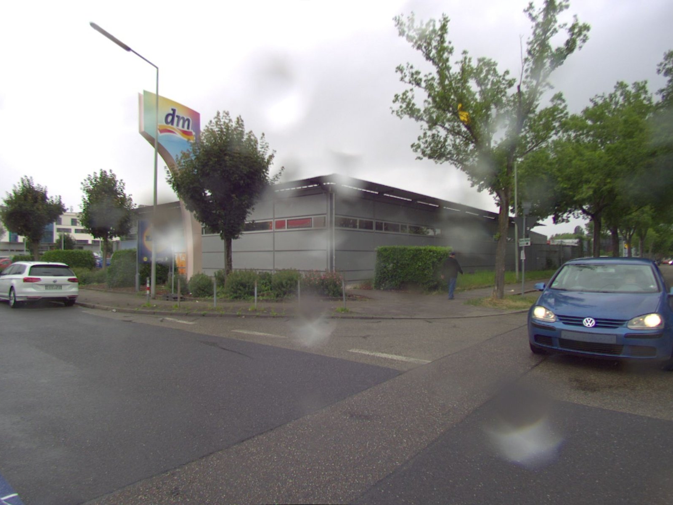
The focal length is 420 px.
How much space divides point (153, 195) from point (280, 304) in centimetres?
637

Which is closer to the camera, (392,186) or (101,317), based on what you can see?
(101,317)

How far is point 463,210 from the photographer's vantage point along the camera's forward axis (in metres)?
31.7

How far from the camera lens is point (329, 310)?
1149 cm

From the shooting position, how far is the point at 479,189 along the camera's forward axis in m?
32.7

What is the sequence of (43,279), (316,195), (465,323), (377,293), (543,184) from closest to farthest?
(465,323)
(43,279)
(377,293)
(316,195)
(543,184)

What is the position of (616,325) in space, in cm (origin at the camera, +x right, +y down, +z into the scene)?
(347, 88, 548)

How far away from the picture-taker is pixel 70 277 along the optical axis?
13159 millimetres

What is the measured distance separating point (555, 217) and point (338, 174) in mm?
24100

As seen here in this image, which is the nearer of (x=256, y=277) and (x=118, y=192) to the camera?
(x=256, y=277)

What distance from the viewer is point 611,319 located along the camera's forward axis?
5.52 meters

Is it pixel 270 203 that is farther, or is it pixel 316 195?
pixel 270 203

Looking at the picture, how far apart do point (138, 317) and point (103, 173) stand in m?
16.2

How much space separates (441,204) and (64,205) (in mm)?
28659

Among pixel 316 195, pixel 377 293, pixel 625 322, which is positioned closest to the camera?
pixel 625 322

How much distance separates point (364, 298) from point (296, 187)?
892 centimetres

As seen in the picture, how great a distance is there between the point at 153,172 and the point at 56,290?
16.4 ft

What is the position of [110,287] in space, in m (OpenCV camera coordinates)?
(-10.83, 1.64, 19.44)

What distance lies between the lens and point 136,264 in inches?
771

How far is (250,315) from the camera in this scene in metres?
10.9

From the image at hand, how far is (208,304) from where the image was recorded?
11836 millimetres

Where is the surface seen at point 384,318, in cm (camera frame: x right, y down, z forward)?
(118, 159, 1053)

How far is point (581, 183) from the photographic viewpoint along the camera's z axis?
1014 inches
